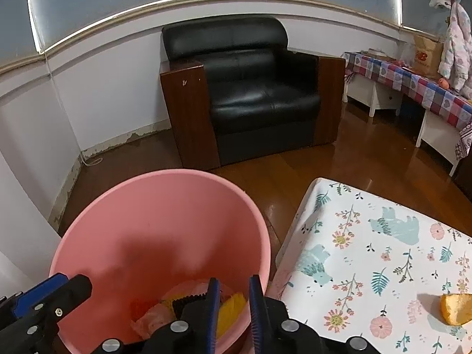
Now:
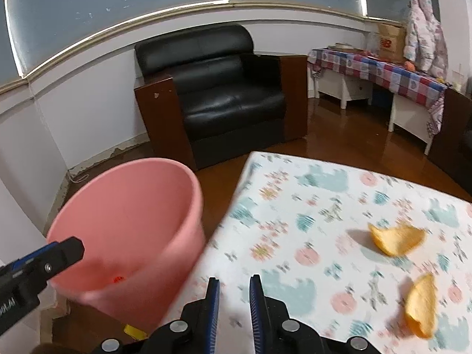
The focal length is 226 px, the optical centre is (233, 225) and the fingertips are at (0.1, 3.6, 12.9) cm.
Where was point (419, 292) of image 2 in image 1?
out of view
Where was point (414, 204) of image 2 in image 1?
[471, 263]
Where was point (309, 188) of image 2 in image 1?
[383, 238]
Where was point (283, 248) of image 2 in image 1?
[358, 315]
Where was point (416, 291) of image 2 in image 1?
out of view
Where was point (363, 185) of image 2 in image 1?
[432, 238]
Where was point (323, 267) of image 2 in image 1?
[395, 339]
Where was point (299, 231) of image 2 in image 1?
[375, 295]
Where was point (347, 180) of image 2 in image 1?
[418, 230]
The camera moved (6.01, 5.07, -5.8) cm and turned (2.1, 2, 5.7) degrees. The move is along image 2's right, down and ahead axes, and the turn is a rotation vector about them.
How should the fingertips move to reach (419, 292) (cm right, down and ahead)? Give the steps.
Match in image 1: out of view, so can't triangulate
Depth by eye: about 14.7 cm
Right of the camera: about 17.0 cm
Down from the camera: about 6.1 cm
From the fingertips = (right, down, depth) - fingertips = (17.0, 6.1, 14.7) - (0.1, 3.6, 12.9) = (16.9, 2.5, 1.8) cm
If I closed now, would that point be between the fingertips? no
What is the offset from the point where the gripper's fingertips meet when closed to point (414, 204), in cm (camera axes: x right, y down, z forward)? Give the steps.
Match in image 1: (471, 263)
Lens distortion: too large to triangulate
Depth by eye: about 22.1 cm
Right of the camera: about 23.3 cm
Down from the camera: about -2.7 cm
From the fingertips = (right, down, depth) - fingertips = (23.3, -2.7, 22.1) - (0.1, 3.6, 12.9) = (23.2, -6.3, 9.2) cm
If I closed now, would that point be between the fingertips? no
